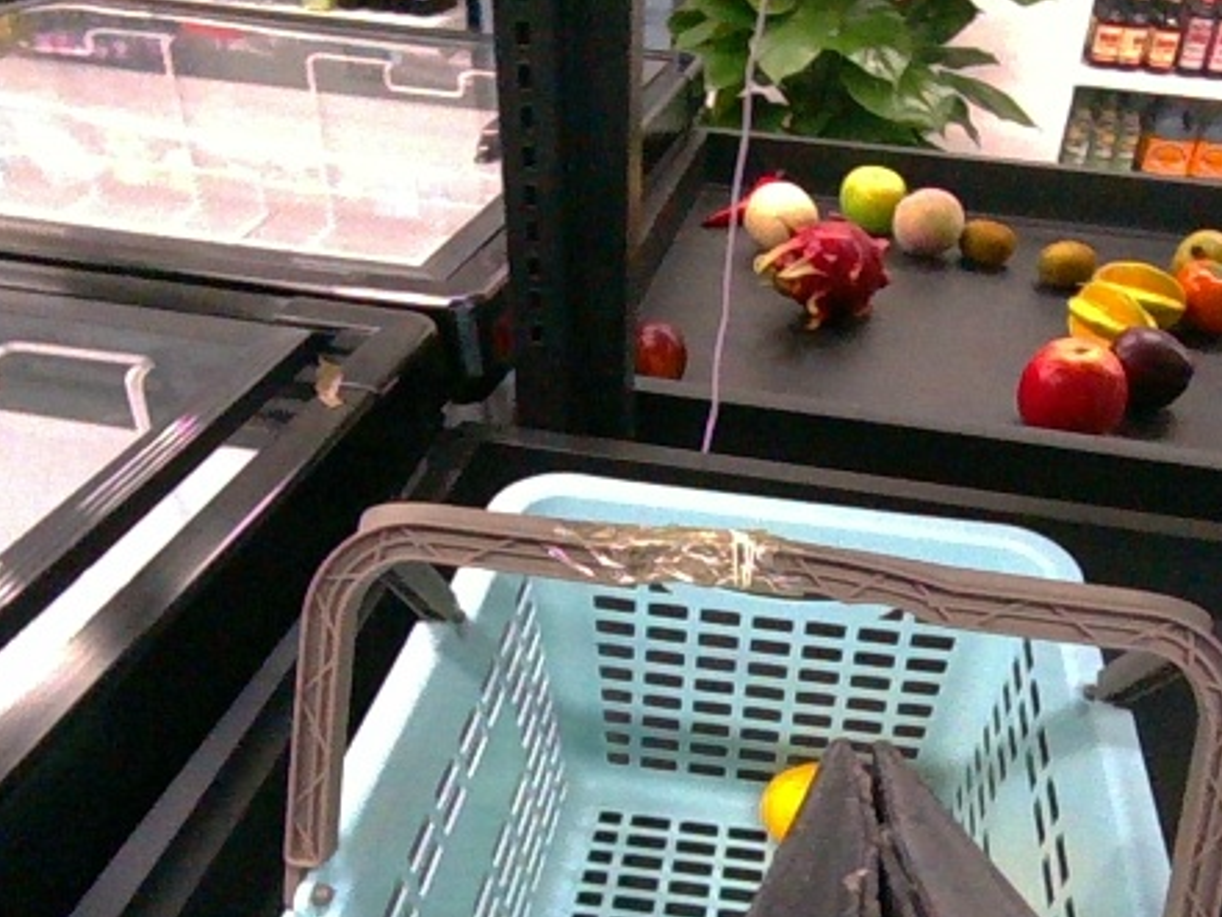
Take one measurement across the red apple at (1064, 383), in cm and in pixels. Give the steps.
Real span ≈ 9.4 cm
Endpoints: (1022, 377), (1126, 392)
Apparent span = √((1126 − 1022)² + (392 − 377)²) = 105 px
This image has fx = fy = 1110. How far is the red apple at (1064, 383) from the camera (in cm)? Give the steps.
Depth = focal length × real span ÷ apparent span = 1110 × 9.4 ÷ 105 = 99.4 cm
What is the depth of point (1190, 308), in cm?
122.4
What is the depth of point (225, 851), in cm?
53.4
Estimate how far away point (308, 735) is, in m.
0.351
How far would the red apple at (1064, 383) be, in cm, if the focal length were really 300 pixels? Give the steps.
Depth = focal length × real span ÷ apparent span = 300 × 9.4 ÷ 105 = 26.9 cm
